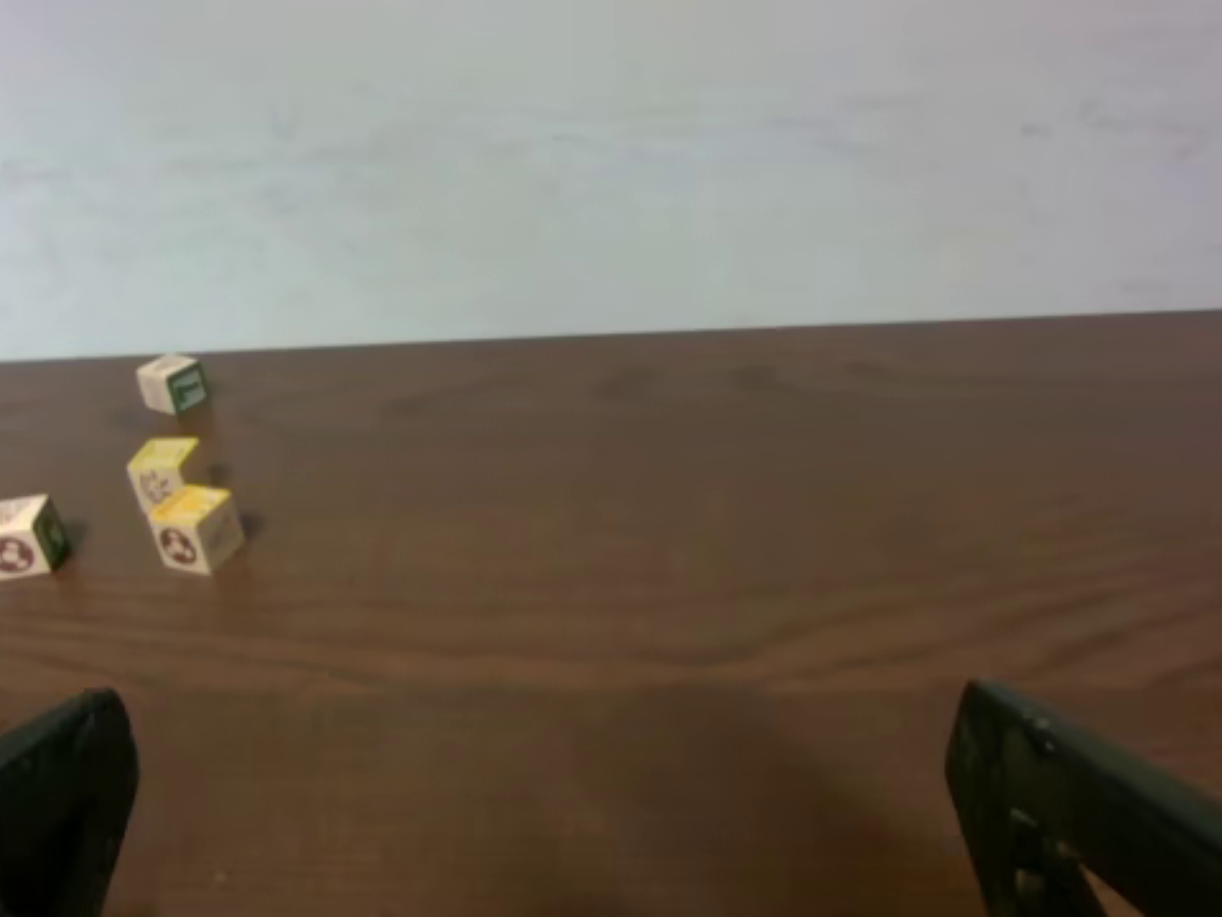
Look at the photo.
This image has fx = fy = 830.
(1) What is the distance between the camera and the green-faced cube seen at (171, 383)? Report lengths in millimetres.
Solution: 534 mm.
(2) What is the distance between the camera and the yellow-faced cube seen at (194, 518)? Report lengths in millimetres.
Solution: 391 mm.
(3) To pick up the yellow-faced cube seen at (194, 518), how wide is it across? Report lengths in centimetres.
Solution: 4.0 cm.
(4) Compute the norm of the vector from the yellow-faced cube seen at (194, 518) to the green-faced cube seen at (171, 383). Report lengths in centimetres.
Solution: 17.8 cm.
